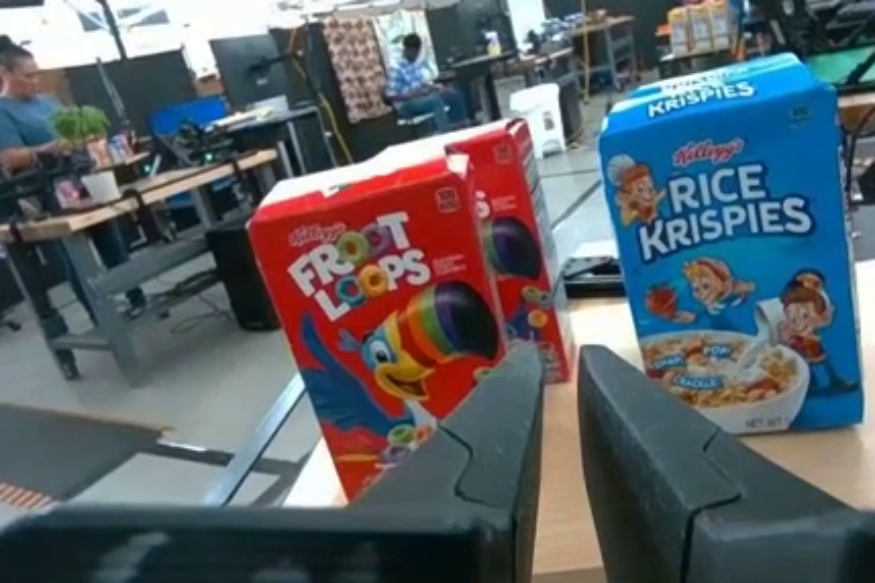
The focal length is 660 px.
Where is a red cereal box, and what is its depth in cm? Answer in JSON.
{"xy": [364, 229], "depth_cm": 21.3}
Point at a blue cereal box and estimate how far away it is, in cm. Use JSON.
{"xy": [721, 145], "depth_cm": 21.0}
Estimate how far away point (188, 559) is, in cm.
3.6
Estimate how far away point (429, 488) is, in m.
0.061
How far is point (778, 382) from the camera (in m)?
0.229
